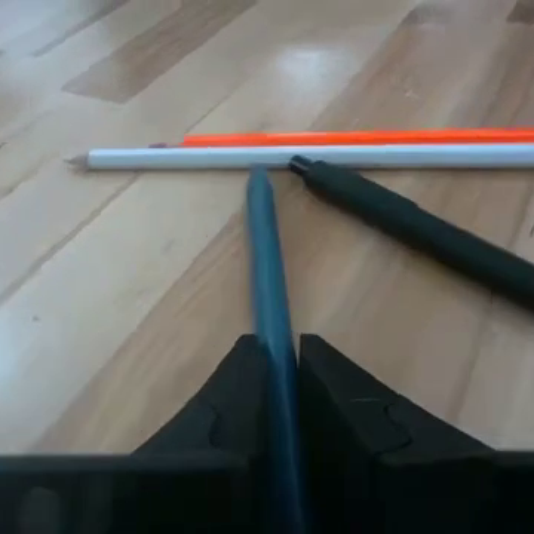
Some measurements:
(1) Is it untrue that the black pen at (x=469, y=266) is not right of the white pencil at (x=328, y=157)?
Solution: Yes
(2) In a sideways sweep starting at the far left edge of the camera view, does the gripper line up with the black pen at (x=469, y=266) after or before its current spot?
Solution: After
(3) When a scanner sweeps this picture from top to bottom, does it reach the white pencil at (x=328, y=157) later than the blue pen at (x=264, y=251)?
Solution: No
